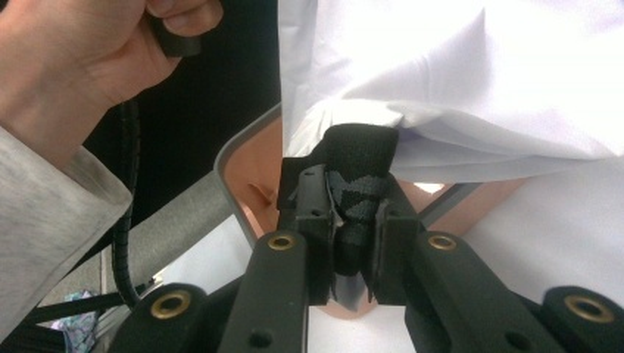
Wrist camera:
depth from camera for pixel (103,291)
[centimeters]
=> 128.9 cm
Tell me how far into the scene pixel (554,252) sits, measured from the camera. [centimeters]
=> 23.1 cm
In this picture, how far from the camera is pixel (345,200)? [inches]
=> 3.6 in
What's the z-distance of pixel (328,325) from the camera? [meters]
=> 0.263 m
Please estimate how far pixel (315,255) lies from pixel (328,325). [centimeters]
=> 21.0 cm
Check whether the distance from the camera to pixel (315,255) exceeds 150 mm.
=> no
